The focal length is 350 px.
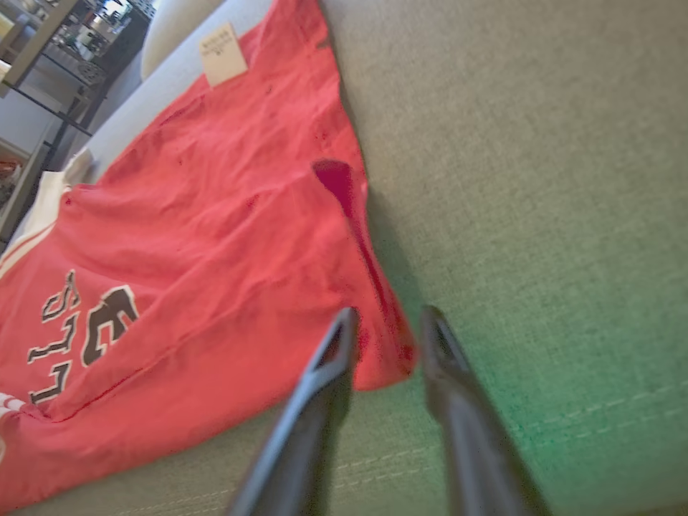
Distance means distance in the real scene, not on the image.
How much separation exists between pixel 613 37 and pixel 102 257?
28.0 centimetres

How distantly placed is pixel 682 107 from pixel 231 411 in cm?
18.1

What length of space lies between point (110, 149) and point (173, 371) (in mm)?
276

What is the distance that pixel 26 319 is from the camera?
0.289m

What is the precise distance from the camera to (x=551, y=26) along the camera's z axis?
11.8 cm

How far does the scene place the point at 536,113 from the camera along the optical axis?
0.367 ft

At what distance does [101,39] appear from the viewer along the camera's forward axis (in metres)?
2.308

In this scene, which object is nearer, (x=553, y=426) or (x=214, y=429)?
(x=553, y=426)

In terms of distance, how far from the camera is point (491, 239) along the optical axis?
112 millimetres

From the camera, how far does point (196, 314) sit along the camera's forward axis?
154mm

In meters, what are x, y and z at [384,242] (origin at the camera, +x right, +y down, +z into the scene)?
(0.016, -0.006, 0.133)

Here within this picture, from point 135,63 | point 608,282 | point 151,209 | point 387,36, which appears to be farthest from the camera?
point 135,63

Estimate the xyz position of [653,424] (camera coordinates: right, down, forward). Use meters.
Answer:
(0.084, 0.045, 0.085)

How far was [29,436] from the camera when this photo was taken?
20.1 cm

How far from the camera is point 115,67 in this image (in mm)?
2315

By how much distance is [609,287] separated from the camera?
0.302 feet

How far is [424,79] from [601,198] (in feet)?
0.277

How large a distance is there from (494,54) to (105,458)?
0.245m

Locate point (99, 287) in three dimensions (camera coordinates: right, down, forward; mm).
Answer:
(-148, 18, 230)

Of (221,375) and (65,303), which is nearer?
(221,375)

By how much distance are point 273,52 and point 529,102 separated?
14.4cm

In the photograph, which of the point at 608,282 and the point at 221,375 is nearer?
the point at 608,282

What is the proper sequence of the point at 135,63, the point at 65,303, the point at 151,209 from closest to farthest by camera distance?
the point at 151,209
the point at 65,303
the point at 135,63
